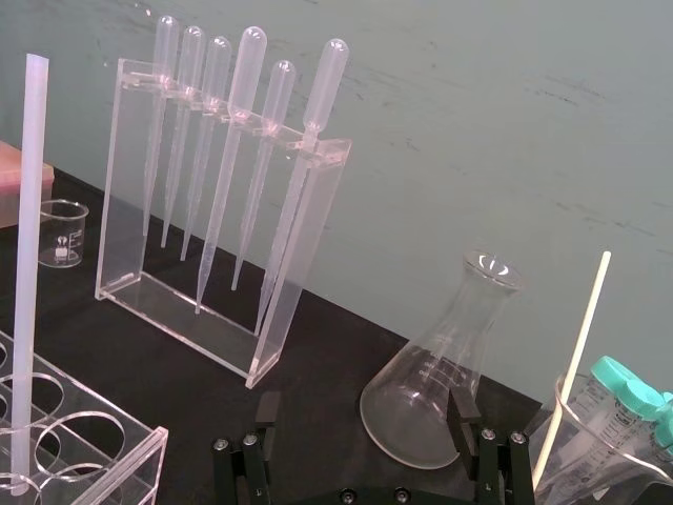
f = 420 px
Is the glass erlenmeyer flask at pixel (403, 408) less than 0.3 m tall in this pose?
yes
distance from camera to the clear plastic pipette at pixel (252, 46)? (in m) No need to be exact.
That's 0.23 m.
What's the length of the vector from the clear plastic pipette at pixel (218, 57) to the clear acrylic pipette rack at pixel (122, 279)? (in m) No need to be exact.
Somewhere around 0.21 m.
